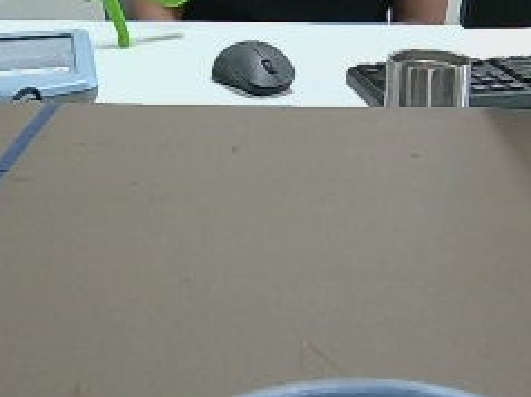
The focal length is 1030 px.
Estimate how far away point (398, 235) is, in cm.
47.6
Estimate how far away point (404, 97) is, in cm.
68.9
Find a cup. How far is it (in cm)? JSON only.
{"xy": [425, 76], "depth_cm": 68.9}
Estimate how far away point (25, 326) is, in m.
0.39
